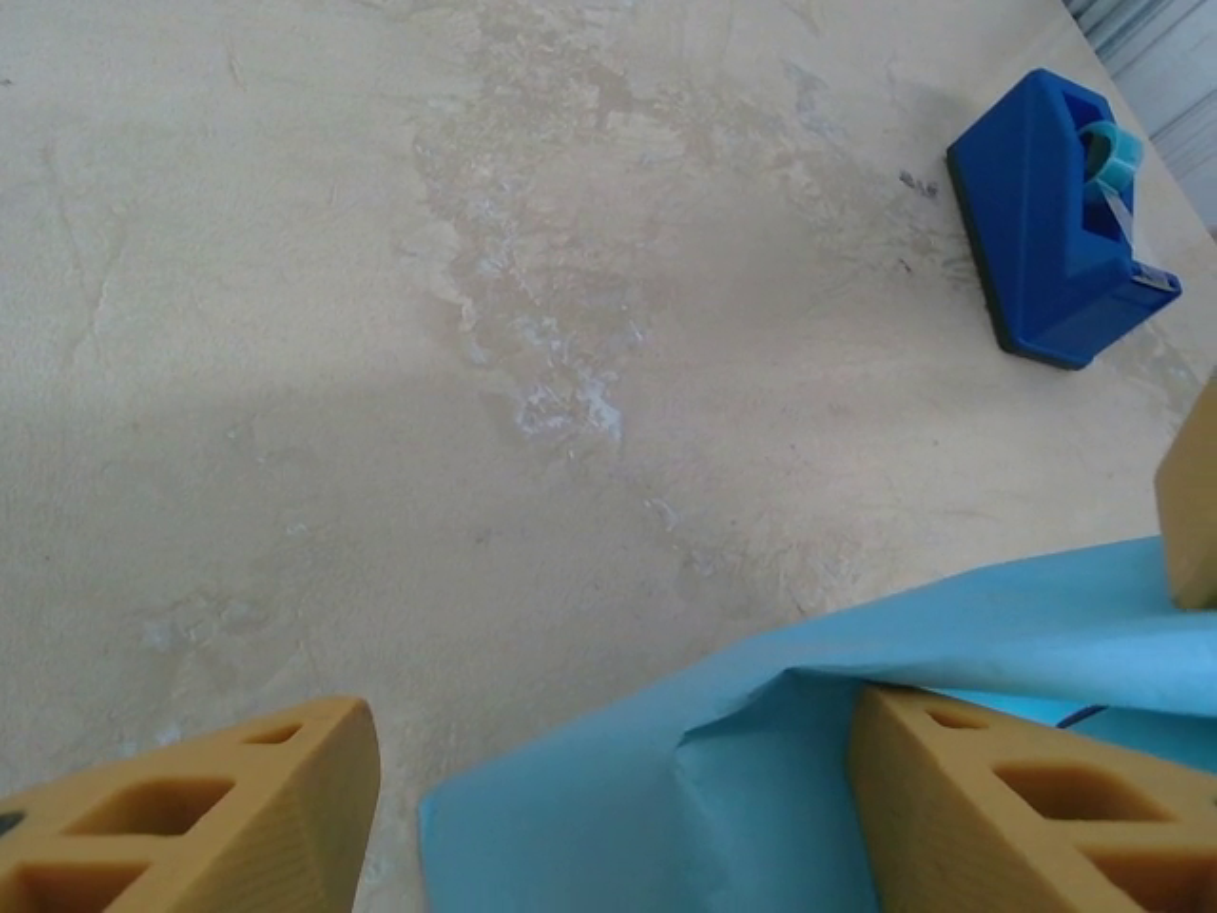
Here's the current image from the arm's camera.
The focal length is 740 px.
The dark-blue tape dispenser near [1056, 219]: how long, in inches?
close to 6.3in
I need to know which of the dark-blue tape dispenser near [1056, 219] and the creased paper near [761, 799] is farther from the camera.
The dark-blue tape dispenser lies farther out.
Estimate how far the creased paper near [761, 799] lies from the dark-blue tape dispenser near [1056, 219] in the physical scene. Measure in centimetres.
Straight line: 39.8cm.
